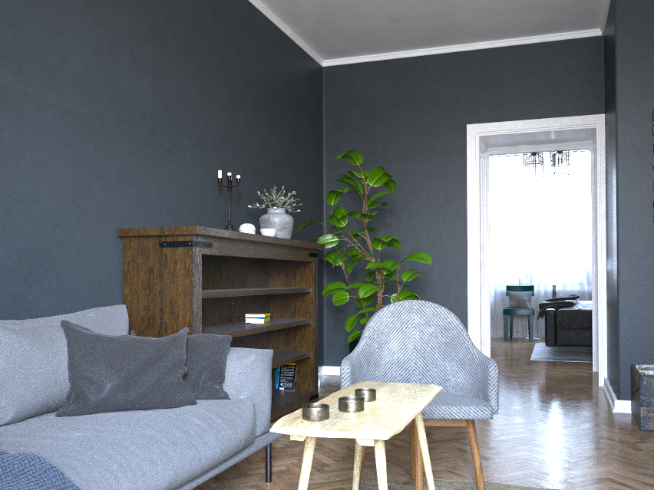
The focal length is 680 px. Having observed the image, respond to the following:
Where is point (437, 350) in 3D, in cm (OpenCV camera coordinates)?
(50, 47, 303)

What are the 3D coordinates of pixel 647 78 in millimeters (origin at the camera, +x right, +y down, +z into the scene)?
(2152, -1117, 4631)

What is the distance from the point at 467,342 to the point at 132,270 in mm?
1703

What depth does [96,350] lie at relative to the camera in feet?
8.15

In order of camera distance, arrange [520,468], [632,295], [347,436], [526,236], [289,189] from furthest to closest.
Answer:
[526,236]
[289,189]
[632,295]
[520,468]
[347,436]

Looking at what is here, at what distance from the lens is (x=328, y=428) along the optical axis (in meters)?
1.66

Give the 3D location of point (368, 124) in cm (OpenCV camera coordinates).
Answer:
(39, -113, 643)

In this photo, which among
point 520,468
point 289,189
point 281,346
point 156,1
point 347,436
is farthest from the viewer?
point 289,189

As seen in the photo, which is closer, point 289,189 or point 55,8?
point 55,8

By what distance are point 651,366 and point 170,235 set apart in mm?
3065

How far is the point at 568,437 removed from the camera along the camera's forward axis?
12.6 ft

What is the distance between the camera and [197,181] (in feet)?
14.0

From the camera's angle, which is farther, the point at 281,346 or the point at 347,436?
the point at 281,346

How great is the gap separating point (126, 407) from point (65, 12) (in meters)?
1.85

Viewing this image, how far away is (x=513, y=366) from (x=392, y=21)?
11.9ft

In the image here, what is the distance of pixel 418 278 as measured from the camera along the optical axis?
6.21 metres

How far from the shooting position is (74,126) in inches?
125

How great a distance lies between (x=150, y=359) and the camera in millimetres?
2547

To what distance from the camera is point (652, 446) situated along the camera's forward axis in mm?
3621

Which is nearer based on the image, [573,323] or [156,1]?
[156,1]

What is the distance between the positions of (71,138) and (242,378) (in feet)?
4.49

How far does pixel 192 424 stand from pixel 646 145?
3.66m

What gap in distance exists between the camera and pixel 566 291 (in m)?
10.1
